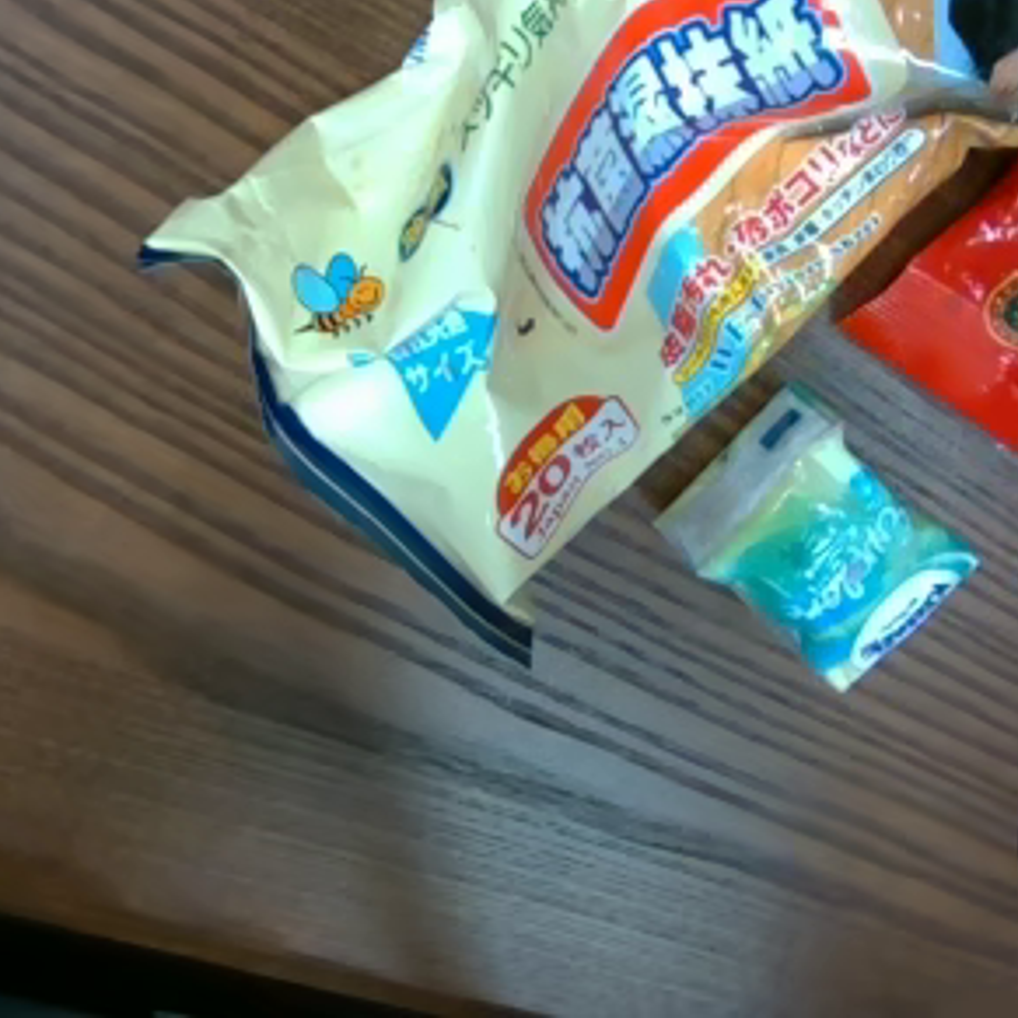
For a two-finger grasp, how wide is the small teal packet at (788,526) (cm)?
4.3 cm
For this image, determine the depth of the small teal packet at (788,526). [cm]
27.1 cm
